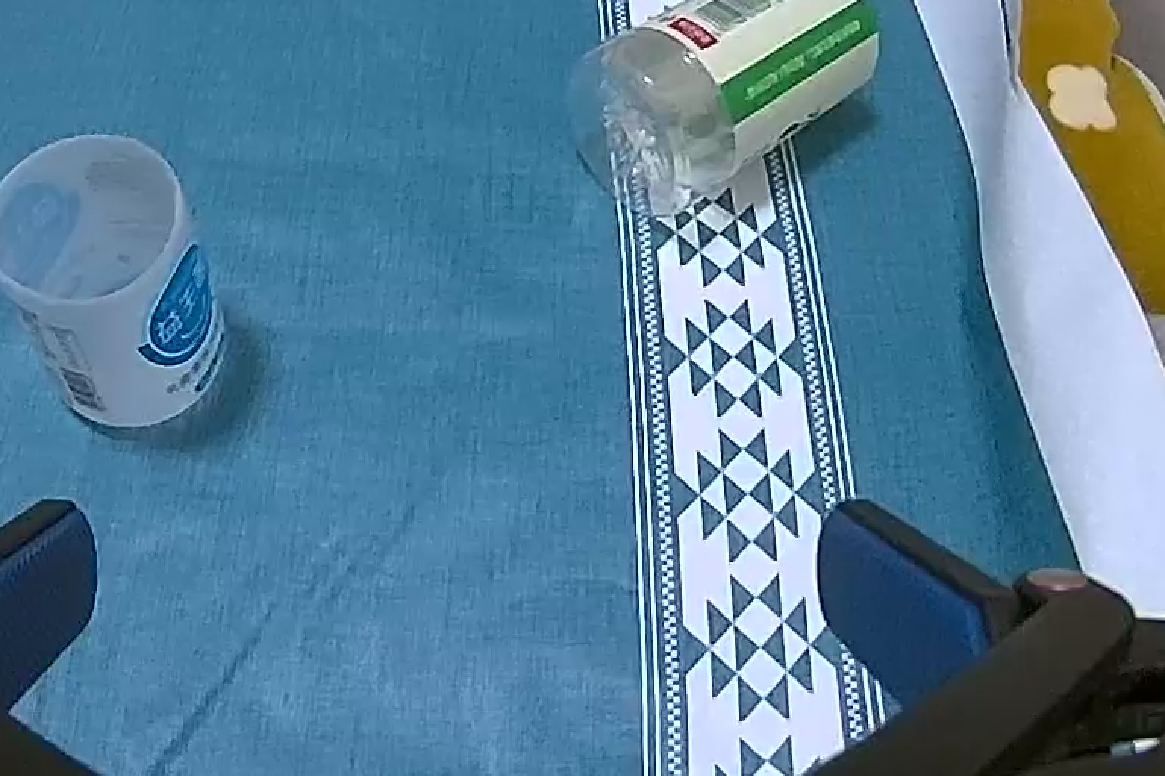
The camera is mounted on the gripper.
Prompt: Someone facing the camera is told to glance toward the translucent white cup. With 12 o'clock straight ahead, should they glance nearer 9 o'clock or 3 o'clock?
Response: 3 o'clock

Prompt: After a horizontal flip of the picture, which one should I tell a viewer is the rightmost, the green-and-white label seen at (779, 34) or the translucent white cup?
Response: the translucent white cup

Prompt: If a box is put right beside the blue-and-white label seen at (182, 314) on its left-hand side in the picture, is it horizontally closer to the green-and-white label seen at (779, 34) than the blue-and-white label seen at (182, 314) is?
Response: no

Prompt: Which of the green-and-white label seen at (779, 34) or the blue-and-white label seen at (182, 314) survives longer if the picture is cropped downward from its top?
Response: the blue-and-white label

